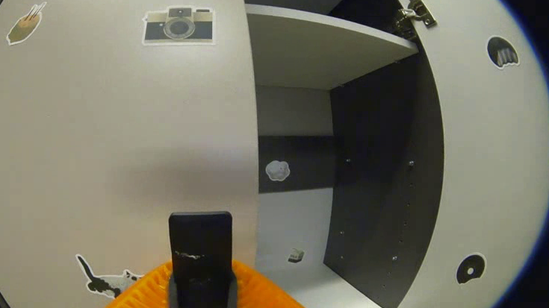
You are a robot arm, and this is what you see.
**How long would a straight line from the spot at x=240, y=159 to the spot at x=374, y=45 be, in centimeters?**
24.0

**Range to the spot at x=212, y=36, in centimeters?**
13.7

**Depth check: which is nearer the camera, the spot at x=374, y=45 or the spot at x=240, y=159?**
spot at x=240, y=159

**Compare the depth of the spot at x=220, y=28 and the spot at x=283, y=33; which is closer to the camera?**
spot at x=220, y=28

